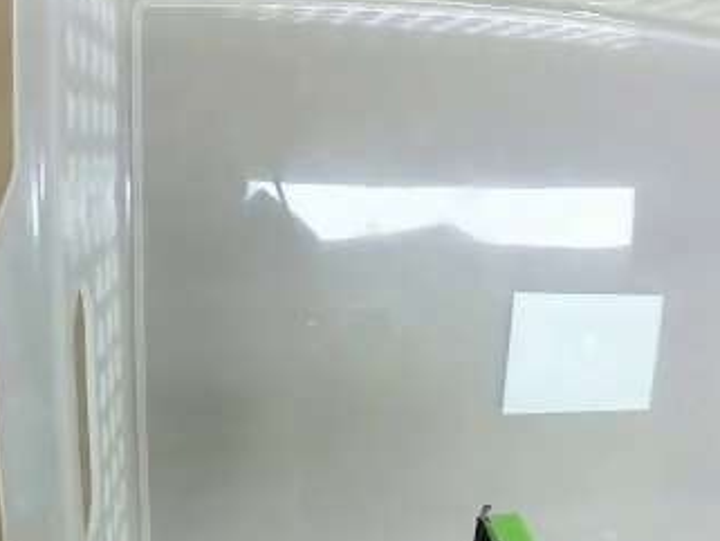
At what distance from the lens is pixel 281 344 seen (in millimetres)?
212

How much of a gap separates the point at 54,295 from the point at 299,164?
0.088 meters

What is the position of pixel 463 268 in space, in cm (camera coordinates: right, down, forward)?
(2.8, -0.1, 22.0)

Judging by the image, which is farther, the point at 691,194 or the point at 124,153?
the point at 691,194

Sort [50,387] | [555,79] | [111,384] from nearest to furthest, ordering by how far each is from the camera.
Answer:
1. [50,387]
2. [111,384]
3. [555,79]

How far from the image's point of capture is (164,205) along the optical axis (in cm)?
20.1

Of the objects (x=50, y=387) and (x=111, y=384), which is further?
(x=111, y=384)

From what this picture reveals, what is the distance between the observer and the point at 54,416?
134mm

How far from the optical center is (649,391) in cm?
23.8

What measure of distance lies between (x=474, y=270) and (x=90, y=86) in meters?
0.113

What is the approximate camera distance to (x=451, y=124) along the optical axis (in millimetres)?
213

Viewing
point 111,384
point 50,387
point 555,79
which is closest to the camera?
point 50,387

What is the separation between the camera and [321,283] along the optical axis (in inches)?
8.35

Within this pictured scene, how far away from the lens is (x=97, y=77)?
0.163 metres

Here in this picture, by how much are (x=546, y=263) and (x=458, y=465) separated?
0.204 ft

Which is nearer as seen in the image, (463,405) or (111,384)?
(111,384)

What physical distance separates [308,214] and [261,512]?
0.084m

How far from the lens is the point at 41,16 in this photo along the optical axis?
121 millimetres

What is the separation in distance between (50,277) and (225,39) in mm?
91

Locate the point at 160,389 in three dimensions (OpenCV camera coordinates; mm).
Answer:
(-52, 31, 208)

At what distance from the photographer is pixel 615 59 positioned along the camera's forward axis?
22.0 centimetres

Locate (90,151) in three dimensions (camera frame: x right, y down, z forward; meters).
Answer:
(-0.054, -0.025, 0.157)

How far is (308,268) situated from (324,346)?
0.071ft
